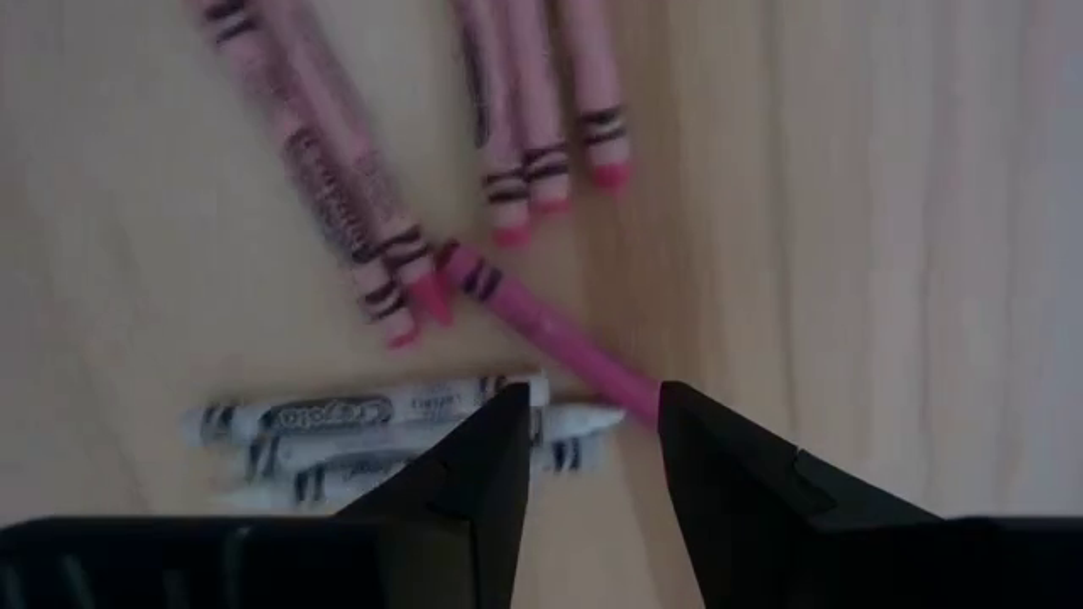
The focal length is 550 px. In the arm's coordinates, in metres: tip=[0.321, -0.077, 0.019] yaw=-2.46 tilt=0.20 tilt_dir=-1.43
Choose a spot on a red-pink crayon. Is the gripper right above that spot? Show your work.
Red-pink crayon: at (544, 327)
Going straight down, the gripper lands at: (584, 371)
Error right in the picture ≈ -0.010 m
Error up in the picture ≈ 0.010 m
Picture right, in the arm's axes = (cos(yaw), sin(yaw)) = (cos(-2.46), sin(-2.46)) = (-0.777, -0.630)
Picture up, in the arm's axes = (-sin(yaw), cos(yaw)) = (0.630, -0.777)
Move = error right · picture right + error up · picture up = -0.010 · (-0.777, -0.630) + 0.010 · (0.630, -0.777) = (0.014, -0.001) m
Target = tip + move = (0.321, -0.077) + (0.014, -0.001) = (0.335, -0.078) m
Distance to move = √(0.014² + (-0.001)²) = 0.014 m
Lined up (within 0.02 m)? 0.014 < 0.02, so yes
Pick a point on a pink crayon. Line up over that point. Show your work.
Pink crayon: at (606, 142)
Going straight down, the gripper lands at: (584, 371)
Error right in the picture ≈ 0.004 m
Error up in the picture ≈ 0.051 m
Picture right, in the arm's axes = (cos(yaw), sin(yaw)) = (cos(-2.46), sin(-2.46)) = (-0.777, -0.630)
Picture up, in the arm's axes = (-sin(yaw), cos(yaw)) = (0.630, -0.777)
Move = error right · picture right + error up · picture up = 0.004 · (-0.777, -0.630) + 0.051 · (0.630, -0.777) = (0.029, -0.042) m
Target = tip + move = (0.321, -0.077) + (0.029, -0.042) = (0.350, -0.119) m
Distance to move = √(0.029² + (-0.042)²) = 0.051 m
Lined up already (within 0.02 m)? 0.051 ≥ 0.02, so no
